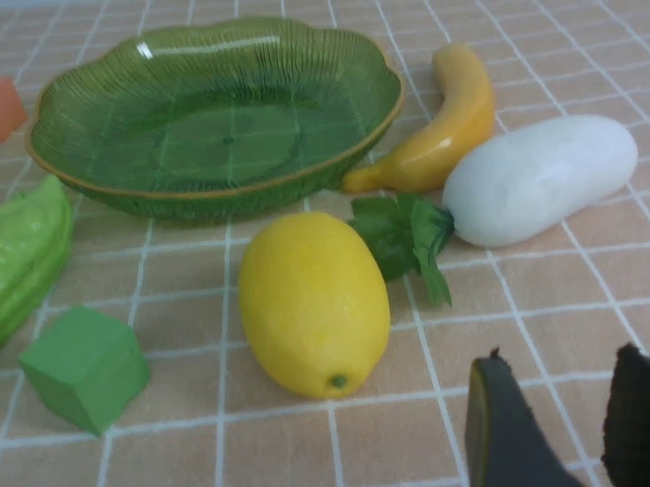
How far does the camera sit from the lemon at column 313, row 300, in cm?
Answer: About 24 cm from the camera.
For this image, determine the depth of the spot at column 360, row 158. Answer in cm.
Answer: Somewhere near 38 cm.
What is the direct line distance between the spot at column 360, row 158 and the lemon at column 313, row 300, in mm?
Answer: approx 160 mm
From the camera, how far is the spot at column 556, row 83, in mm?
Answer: 487 mm, roughly.
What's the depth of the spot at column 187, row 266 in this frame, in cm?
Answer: The spot at column 187, row 266 sits about 35 cm away.
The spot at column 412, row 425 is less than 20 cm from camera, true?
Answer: no
